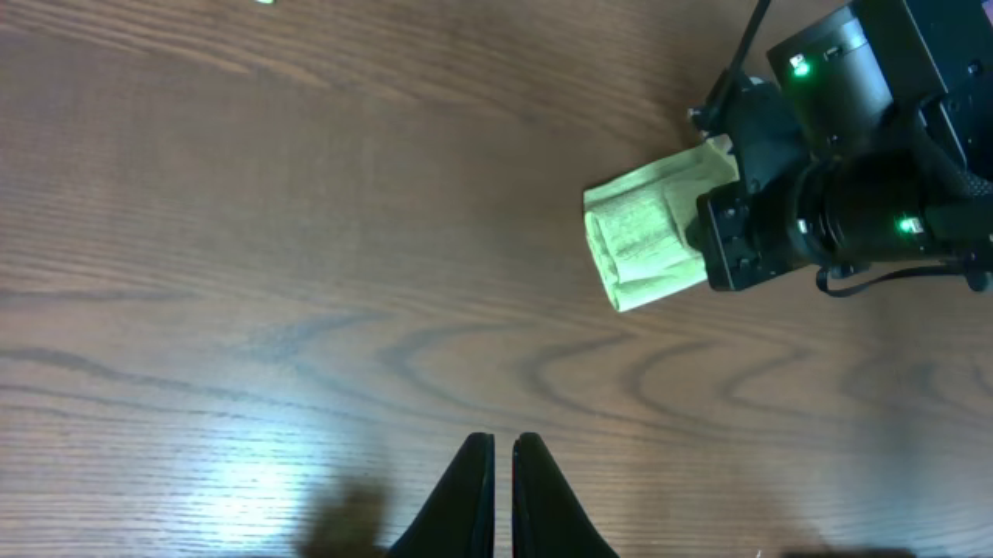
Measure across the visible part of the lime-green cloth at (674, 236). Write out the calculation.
Actual size ≈ 11.6 cm
Edges: (647, 167), (693, 283)
Size in pixels = √((693 - 647)² + (283 - 167)²) = 125 px
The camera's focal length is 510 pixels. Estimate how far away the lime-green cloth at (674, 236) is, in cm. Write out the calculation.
Depth = focal length · actual size / size in pixels = 510 · 11.6 / 125 = 47.3 cm
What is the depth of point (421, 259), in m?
0.420
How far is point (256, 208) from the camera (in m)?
0.396
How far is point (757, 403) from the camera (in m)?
0.477
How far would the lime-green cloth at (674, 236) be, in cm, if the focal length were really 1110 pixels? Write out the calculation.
Depth = focal length · actual size / size in pixels = 1110 · 11.6 / 125 = 103.0 cm
